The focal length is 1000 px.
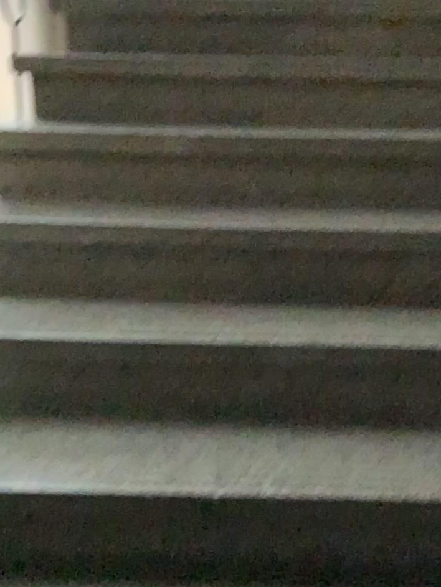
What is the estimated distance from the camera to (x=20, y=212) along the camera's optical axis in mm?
2284

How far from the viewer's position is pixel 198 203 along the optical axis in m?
2.35

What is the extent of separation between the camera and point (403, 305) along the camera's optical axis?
79.1 inches

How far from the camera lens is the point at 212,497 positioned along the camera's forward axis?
60.2 inches

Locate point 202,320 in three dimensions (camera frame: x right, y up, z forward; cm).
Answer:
(-3, -5, 196)

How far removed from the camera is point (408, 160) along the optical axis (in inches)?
94.5

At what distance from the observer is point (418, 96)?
2609 millimetres

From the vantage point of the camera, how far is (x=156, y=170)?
2374 mm

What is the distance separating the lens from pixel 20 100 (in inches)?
107

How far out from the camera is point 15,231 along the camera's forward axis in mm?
2182

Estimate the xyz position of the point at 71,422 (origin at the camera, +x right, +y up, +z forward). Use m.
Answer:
(-0.26, -0.23, 1.79)

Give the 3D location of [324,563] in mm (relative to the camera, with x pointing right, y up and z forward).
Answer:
(160, -417, 1510)

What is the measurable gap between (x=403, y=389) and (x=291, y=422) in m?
0.21
